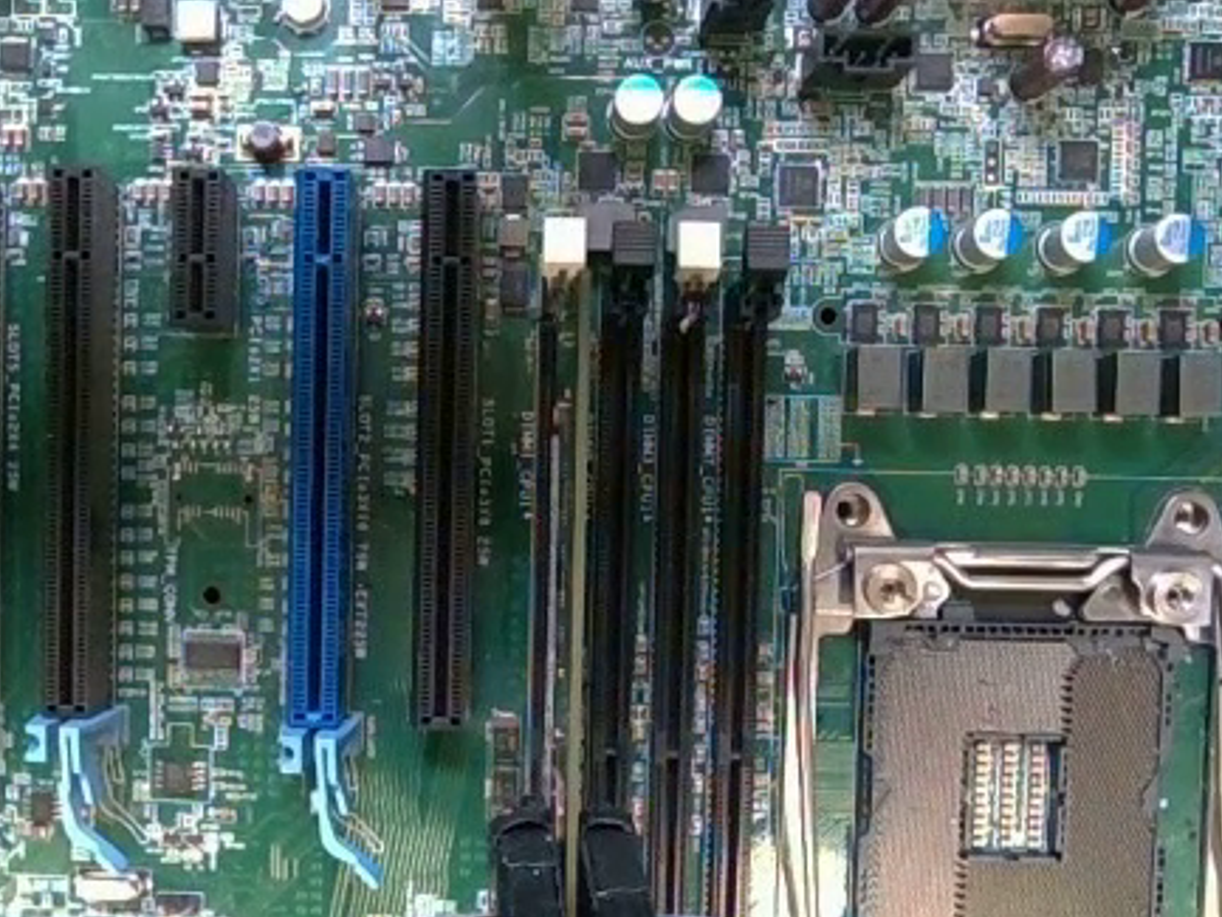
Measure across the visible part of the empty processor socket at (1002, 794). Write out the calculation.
True size ≈ 4.9 cm
Edge pixels: (864, 788), (1154, 802)
Apparent size = √((1154 - 864)² + (802 - 788)²) = 290 px
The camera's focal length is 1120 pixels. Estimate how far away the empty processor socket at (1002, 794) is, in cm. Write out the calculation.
Depth = focal length × true size / apparent size = 1120 × 4.9 / 290 = 18.9 cm
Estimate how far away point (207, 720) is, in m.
0.190
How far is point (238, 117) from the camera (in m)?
0.187
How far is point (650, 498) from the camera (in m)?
0.185
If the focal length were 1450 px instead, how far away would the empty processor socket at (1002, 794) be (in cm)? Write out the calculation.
Depth = focal length × true size / apparent size = 1450 × 4.9 / 290 = 24.5 cm
